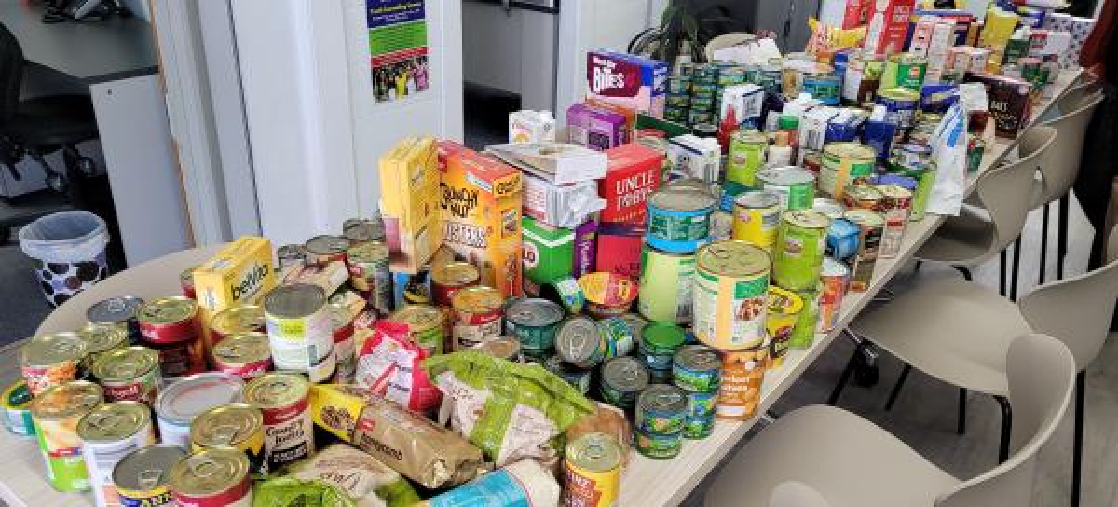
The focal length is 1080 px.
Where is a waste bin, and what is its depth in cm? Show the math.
Location: (66, 252)
Opposite edges: (62, 302), (69, 211)
Size in pixels = sqrt((69 - 62)**2 + (302 - 211)**2) = 91 px
Actual size ~ 23.8 cm
Distance = focal length * actual size / size in pixels = 1080 * 23.8 / 91 = 282.5 cm
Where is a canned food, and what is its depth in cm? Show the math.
Location: (64, 431)
Opposite edges: (62, 491), (68, 383)
Size in pixels = sqrt((68 - 62)**2 + (491 - 383)**2) = 108 px
Actual size ~ 12.1 cm
Distance = focal length * actual size / size in pixels = 1080 * 12.1 / 108 = 121.0 cm
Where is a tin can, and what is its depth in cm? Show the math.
Location: (731, 295)
Opposite edges: (727, 349), (733, 241)
Size in pixels = sqrt((733 - 727)**2 + (349 - 241)**2) = 108 px
Actual size ~ 13.6 cm
Distance = focal length * actual size / size in pixels = 1080 * 13.6 / 108 = 136.0 cm
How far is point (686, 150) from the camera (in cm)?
184.7
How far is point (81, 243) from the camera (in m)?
2.777
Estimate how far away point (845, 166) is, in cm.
195.3
